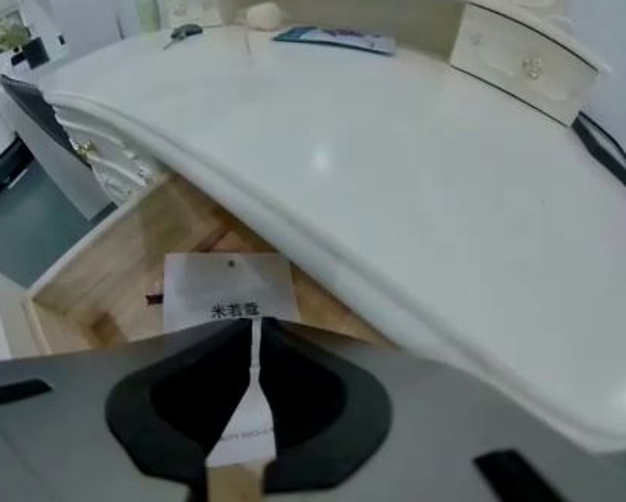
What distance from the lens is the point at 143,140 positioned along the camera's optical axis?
10.7 centimetres

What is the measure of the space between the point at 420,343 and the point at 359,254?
35 millimetres

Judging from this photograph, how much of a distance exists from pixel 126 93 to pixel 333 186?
19.4 cm

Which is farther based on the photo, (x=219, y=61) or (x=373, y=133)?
(x=219, y=61)

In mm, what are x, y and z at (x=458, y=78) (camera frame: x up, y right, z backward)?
(170, 164, -190)

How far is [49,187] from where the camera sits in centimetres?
91.1

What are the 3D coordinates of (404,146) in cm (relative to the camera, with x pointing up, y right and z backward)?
(5.1, 4.9, -11.0)

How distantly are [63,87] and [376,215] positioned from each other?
403mm

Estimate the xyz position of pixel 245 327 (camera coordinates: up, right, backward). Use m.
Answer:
(-0.035, -0.029, -0.100)

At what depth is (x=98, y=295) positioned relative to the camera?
14.3 cm

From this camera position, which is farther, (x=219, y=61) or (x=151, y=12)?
(x=151, y=12)

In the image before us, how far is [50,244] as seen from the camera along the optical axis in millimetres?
767

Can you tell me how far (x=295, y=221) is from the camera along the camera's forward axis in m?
0.082

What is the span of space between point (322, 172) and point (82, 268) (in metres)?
0.183

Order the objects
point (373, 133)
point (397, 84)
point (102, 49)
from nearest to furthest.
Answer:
1. point (373, 133)
2. point (397, 84)
3. point (102, 49)

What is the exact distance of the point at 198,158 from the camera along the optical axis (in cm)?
9.5

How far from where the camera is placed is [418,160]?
0.345ft

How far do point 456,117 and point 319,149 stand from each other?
4.46 inches

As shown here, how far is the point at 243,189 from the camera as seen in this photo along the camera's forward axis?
88 mm

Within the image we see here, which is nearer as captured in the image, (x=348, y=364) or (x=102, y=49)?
(x=348, y=364)

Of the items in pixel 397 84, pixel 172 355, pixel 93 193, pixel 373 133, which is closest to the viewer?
pixel 172 355

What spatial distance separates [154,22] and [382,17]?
51.6 cm

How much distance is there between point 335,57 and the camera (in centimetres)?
17.6
